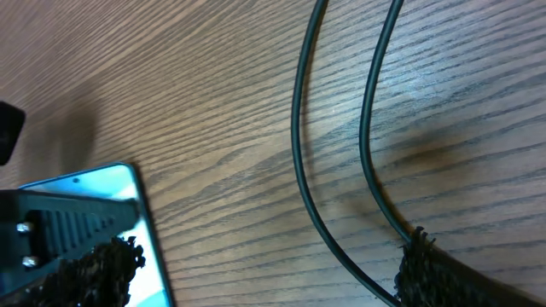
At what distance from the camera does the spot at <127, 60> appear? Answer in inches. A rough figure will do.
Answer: Looks like 8 inches.
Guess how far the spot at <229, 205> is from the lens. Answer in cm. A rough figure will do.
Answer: Estimated at 18 centimeters.
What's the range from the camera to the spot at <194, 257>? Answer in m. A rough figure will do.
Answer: Its depth is about 0.20 meters.
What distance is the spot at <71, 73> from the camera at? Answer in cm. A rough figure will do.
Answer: Around 24 centimeters.
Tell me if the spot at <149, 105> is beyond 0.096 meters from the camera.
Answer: yes
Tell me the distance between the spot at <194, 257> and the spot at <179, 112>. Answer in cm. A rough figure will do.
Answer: Just about 11 centimeters.
